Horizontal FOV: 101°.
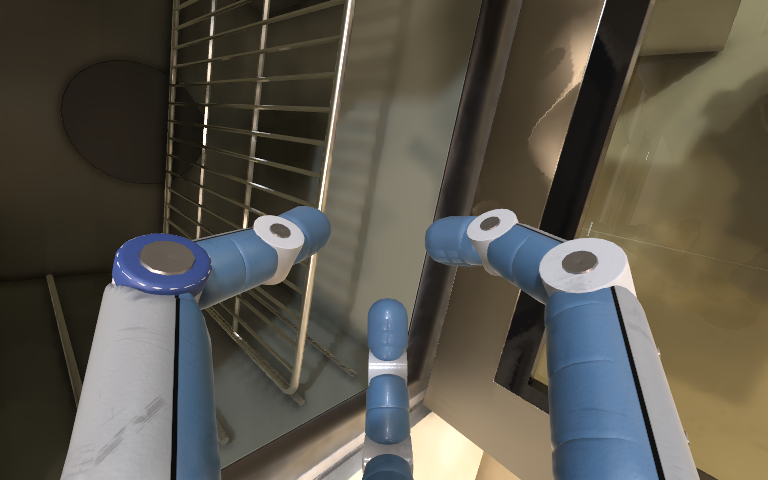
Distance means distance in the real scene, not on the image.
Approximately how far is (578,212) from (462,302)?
0.536 ft

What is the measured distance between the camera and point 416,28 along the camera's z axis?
1.166 feet

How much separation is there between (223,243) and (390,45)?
0.379 m

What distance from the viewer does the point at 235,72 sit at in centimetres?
54.4

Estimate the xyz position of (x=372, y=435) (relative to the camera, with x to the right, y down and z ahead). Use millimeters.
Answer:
(-4, 73, 120)

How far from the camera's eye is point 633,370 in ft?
0.172

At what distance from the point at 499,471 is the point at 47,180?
1070mm

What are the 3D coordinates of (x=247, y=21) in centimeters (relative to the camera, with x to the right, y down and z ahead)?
(-22.8, -36.4, 53.6)

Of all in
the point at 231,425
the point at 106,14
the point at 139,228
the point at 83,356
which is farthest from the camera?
the point at 139,228

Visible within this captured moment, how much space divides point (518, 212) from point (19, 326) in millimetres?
543

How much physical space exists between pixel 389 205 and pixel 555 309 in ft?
1.076

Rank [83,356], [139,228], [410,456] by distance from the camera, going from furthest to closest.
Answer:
[139,228] → [83,356] → [410,456]

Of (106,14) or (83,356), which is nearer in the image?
(83,356)

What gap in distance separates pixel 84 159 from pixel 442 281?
508 mm

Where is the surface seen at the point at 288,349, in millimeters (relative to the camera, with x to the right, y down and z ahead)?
(-115, 132, 387)

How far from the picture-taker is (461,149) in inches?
13.72

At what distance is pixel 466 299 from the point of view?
0.394 m

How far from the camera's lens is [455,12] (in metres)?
0.324

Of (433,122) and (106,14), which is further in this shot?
(106,14)

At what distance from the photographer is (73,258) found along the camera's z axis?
45.7 centimetres

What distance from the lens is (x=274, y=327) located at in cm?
30.5

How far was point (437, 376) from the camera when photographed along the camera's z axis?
427 mm
